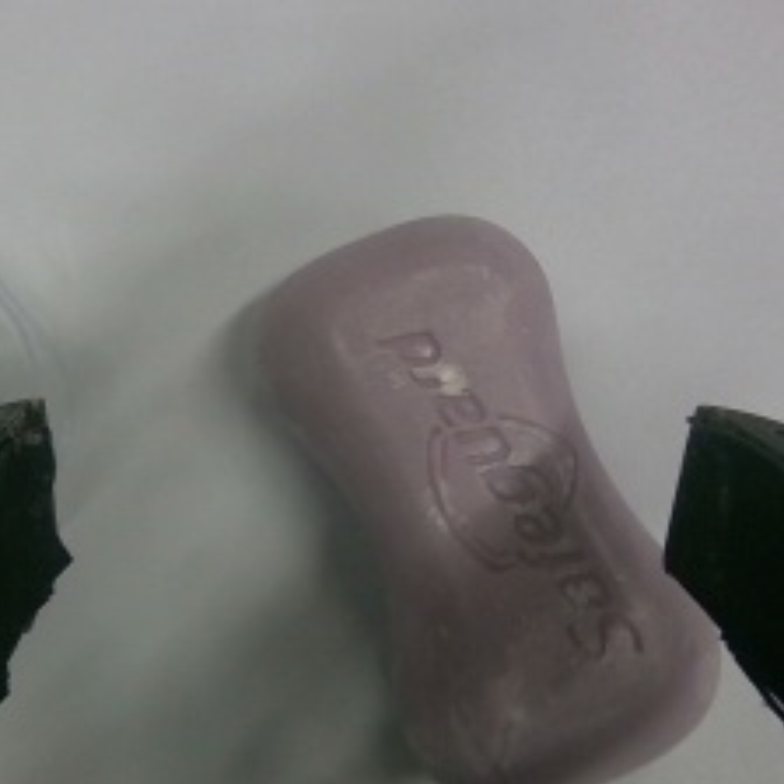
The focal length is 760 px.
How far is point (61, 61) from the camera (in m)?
0.16
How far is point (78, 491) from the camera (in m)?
0.14
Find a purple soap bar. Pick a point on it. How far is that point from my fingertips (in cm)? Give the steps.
Where the fingertips would meet: pixel (359, 470), depth ≈ 11.4 cm
Purple soap bar: pixel (554, 642), depth ≈ 10.9 cm
Ahead = object depth − fingertip depth = 10.9 − 11.4 = -0.5 cm
Right of the fingertips ≈ 2.8 cm
Down from the fingertips ≈ 2.4 cm
Straight-line distance = √(ahead² + right² + down²) = √((-0.5)² + 2.8² + 2.4²) = 3.7 cm
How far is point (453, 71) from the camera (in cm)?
16.1
